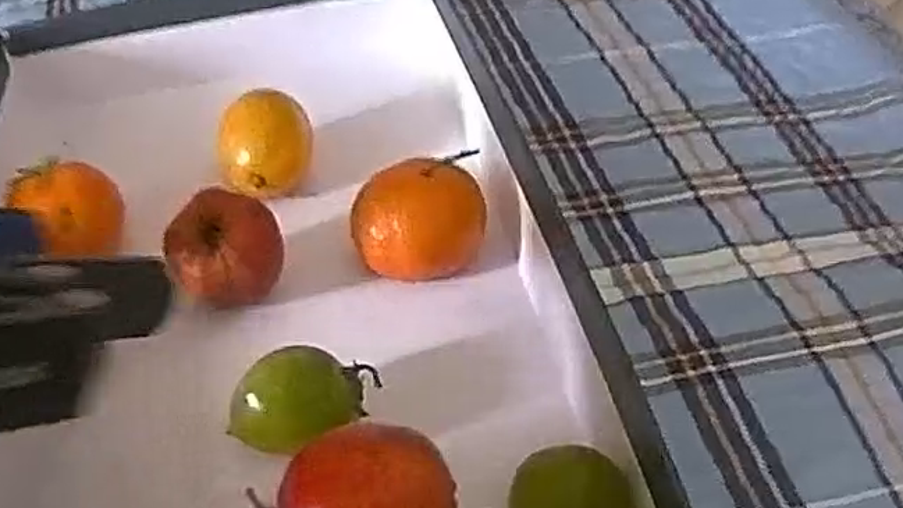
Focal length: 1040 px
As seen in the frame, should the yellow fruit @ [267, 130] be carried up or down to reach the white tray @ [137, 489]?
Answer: down
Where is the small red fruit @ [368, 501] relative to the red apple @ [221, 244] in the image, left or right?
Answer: right
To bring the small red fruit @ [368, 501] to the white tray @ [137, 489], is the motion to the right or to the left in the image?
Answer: left
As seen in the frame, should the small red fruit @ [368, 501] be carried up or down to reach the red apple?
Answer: up
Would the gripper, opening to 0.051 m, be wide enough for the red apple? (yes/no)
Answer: yes
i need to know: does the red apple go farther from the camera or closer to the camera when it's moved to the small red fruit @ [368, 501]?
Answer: closer
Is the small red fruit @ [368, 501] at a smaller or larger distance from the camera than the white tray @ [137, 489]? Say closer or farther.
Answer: closer
